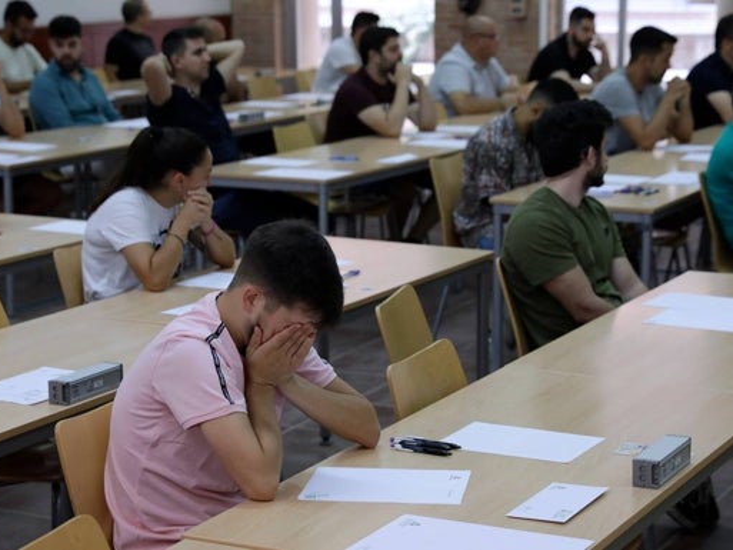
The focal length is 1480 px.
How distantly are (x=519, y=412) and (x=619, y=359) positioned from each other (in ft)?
1.79

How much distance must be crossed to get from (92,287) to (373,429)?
5.90ft

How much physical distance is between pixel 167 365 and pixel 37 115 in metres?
6.46

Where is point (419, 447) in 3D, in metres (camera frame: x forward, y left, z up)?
(2.97, -0.11, -0.35)

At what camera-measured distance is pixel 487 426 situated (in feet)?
10.3

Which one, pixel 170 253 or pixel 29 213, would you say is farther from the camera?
pixel 29 213

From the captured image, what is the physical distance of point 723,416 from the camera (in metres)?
3.18

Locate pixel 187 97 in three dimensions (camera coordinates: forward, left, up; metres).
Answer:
(7.10, 0.85, 0.85)

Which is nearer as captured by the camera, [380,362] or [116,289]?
[116,289]

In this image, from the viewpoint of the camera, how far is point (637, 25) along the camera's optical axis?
12.9 m

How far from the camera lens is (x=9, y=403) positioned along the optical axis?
3.34m

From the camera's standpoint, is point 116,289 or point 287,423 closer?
point 116,289

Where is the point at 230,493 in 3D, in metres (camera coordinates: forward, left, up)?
(2.85, 0.26, -0.42)

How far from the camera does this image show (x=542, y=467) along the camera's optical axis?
2.86 meters

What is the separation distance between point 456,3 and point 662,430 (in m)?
10.5

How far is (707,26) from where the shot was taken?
12570 millimetres

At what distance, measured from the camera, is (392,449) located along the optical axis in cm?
300

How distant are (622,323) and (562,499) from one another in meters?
1.46

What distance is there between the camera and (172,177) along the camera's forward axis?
14.8 feet

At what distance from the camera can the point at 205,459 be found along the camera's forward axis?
2.79 m

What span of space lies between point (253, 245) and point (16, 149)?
16.5 ft

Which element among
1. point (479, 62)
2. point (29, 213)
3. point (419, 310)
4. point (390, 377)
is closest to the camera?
point (390, 377)

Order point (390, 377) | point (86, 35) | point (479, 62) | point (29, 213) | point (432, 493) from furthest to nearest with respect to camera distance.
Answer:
point (86, 35)
point (479, 62)
point (29, 213)
point (390, 377)
point (432, 493)
